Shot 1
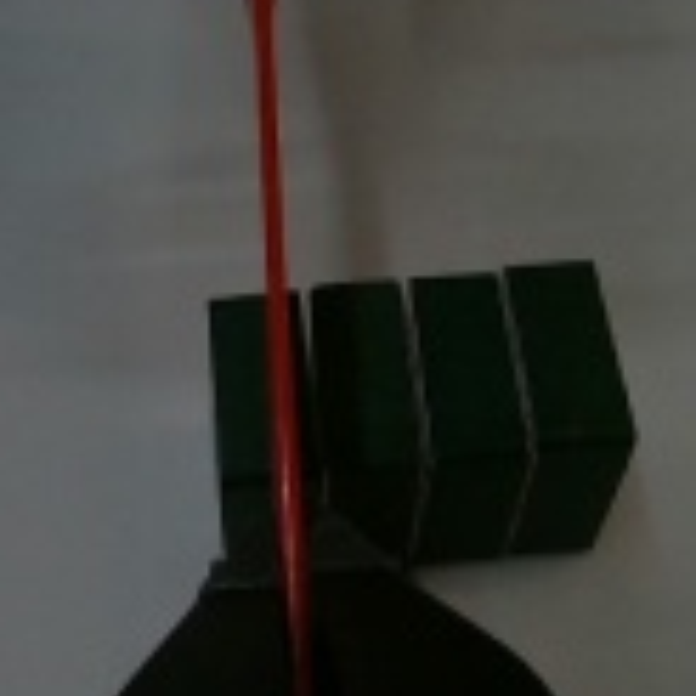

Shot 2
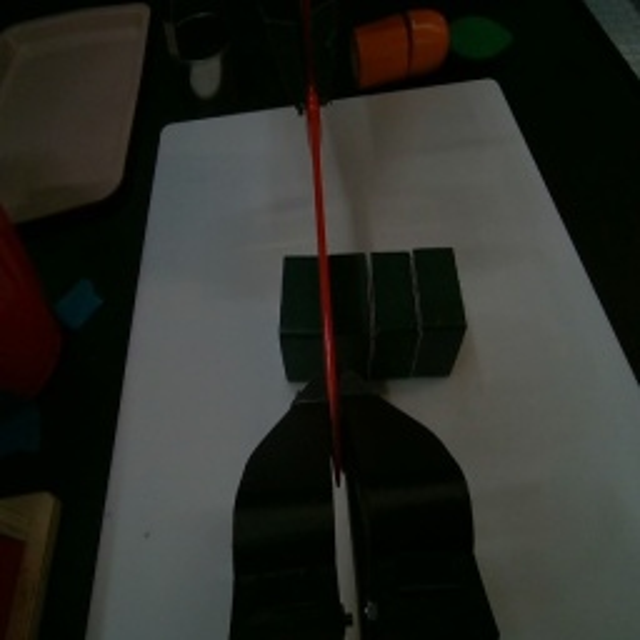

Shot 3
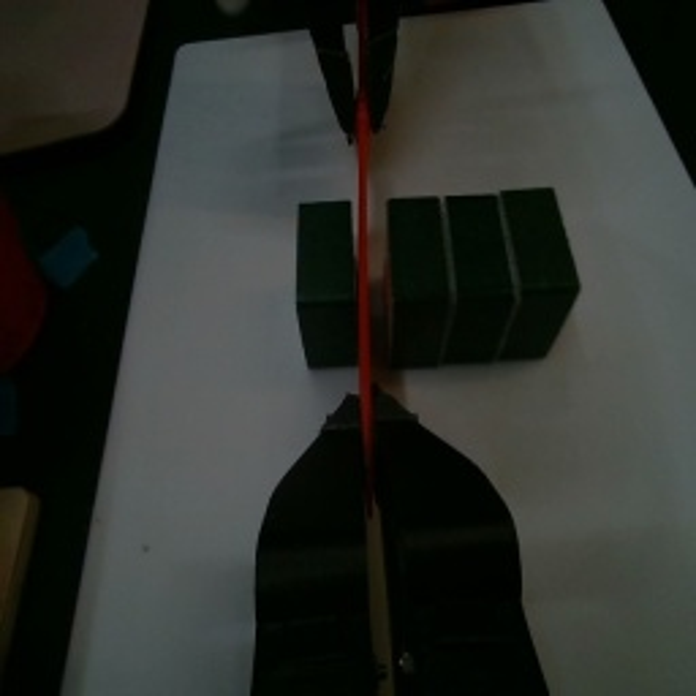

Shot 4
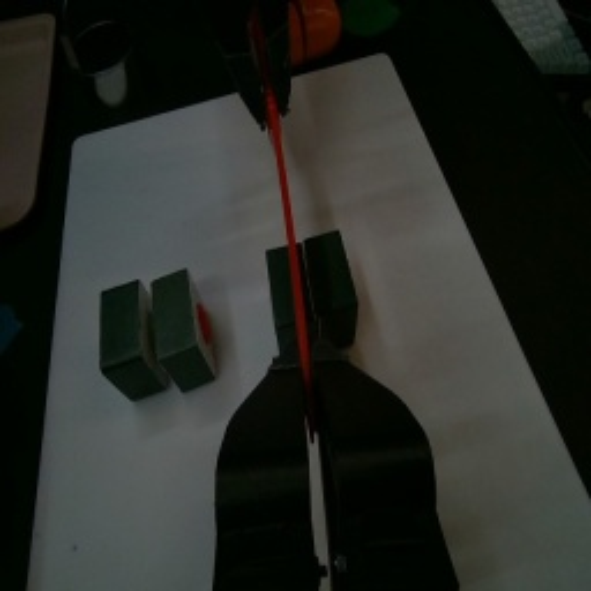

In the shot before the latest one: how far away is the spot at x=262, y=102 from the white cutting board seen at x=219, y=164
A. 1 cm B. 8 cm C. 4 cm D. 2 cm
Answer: C
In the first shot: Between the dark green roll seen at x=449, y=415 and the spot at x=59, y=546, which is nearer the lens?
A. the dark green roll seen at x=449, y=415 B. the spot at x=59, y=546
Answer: A
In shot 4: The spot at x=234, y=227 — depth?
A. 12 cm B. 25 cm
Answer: B
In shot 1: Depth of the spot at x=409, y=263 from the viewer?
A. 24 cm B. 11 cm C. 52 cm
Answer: A
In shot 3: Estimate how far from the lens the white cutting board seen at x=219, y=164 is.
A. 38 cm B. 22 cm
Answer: B
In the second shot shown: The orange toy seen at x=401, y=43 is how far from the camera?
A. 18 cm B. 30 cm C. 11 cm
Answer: B
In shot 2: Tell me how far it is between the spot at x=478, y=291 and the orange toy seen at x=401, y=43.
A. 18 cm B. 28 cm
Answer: A
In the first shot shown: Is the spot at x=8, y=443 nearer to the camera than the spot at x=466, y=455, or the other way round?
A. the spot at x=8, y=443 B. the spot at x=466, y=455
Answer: B
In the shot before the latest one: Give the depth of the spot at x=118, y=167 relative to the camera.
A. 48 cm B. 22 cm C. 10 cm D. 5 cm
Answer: B
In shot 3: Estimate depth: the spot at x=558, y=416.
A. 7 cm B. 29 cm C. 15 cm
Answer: C
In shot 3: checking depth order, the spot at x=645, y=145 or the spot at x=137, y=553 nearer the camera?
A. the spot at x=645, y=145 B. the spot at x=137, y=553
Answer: B
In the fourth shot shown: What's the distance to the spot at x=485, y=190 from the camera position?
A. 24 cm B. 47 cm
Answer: A
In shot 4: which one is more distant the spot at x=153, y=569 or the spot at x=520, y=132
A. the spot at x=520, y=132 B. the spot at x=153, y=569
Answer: A
